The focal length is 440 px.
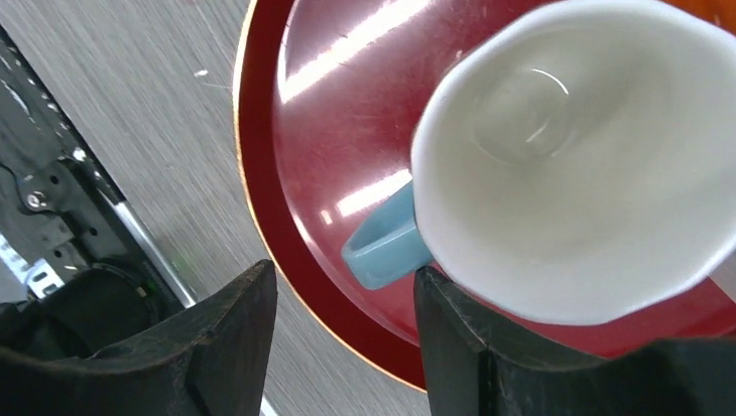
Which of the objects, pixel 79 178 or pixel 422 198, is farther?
pixel 79 178

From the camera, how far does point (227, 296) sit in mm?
110

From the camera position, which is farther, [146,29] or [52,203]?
[52,203]

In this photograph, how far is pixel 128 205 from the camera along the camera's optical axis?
28.0 centimetres

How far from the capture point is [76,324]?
9.35 inches

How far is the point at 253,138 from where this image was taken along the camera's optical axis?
226 mm

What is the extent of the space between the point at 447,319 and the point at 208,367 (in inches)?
2.03

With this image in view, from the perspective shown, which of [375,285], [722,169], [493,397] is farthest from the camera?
[375,285]

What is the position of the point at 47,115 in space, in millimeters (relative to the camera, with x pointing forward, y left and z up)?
(265, 200, 58)

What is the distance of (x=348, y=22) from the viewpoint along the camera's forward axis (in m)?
0.213

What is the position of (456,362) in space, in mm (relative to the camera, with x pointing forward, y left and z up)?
(90, -18, -32)

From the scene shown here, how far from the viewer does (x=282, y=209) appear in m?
0.249

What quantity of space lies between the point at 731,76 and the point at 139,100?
26.4 cm

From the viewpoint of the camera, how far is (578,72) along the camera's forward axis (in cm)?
16.7

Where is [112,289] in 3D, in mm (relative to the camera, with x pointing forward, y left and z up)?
(267, 162, -52)

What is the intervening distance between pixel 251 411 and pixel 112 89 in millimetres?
221

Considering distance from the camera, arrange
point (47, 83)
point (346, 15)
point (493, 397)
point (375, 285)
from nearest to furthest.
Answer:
point (493, 397)
point (375, 285)
point (346, 15)
point (47, 83)

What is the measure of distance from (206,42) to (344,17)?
0.078 meters

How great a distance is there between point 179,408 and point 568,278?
0.331 ft

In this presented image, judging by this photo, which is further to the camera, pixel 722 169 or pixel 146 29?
pixel 146 29

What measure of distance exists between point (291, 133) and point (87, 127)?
13.6 centimetres

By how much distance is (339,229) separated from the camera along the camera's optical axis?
0.254m

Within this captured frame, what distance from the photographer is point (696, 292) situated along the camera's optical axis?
0.227 metres
